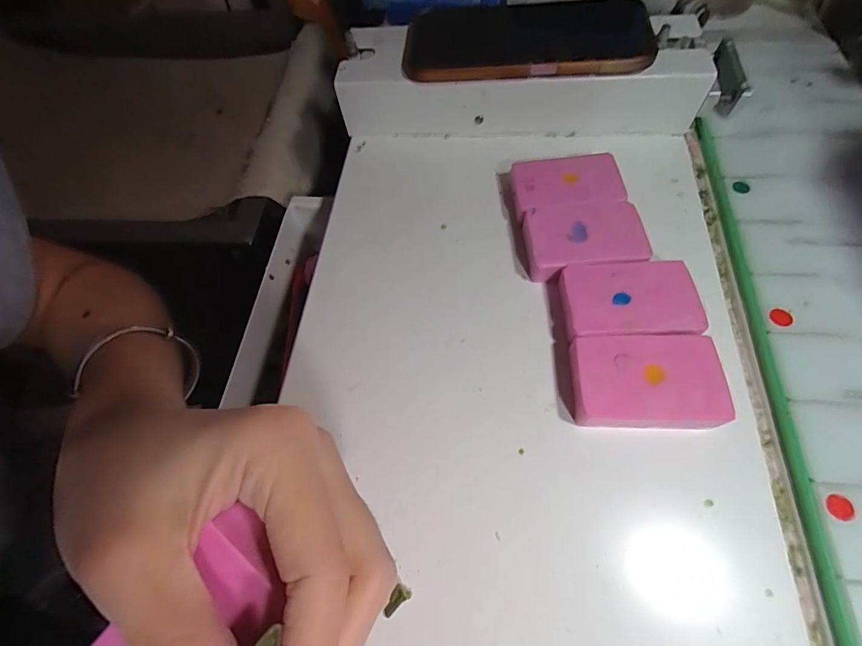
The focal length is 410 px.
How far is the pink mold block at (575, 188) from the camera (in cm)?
27.0
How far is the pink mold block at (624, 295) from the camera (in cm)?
22.9
